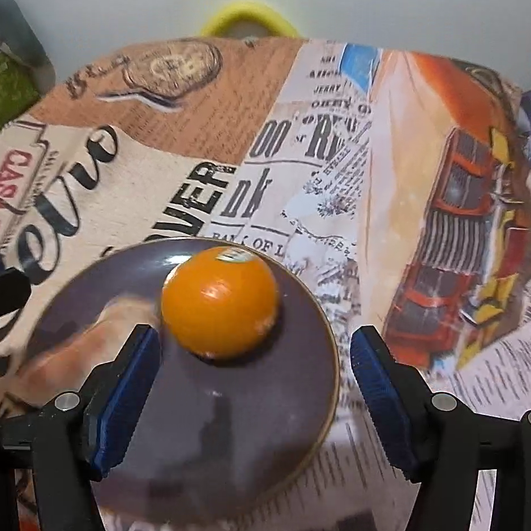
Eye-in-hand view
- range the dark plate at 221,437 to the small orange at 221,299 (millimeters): 77
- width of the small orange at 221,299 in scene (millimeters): 64
